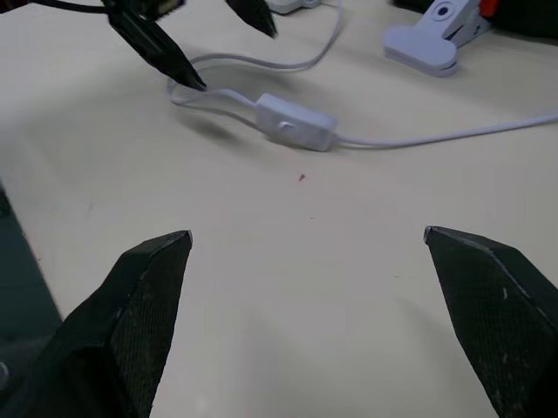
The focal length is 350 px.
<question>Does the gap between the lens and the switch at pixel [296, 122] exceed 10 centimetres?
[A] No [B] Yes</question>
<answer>B</answer>
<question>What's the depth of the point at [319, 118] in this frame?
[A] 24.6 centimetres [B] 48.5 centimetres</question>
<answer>A</answer>
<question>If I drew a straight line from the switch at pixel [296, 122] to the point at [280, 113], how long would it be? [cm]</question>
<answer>1.4 centimetres</answer>
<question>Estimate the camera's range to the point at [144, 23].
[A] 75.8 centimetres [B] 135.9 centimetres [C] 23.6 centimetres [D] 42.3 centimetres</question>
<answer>C</answer>
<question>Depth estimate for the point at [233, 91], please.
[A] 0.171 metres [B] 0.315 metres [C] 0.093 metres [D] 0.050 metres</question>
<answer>B</answer>
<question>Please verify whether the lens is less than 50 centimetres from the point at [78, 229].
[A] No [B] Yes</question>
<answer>B</answer>
